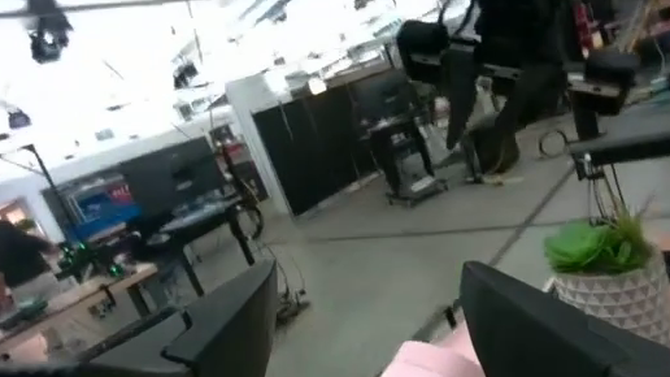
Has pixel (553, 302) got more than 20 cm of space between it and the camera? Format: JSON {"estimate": false}
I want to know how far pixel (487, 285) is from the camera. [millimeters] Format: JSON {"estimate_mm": 90}
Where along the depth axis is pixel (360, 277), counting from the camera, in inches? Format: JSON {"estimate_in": 122.6}
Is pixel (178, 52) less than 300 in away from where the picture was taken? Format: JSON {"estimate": true}
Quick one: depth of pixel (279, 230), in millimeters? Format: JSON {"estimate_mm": 5032}
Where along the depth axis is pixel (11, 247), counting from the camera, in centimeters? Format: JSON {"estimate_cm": 286.9}
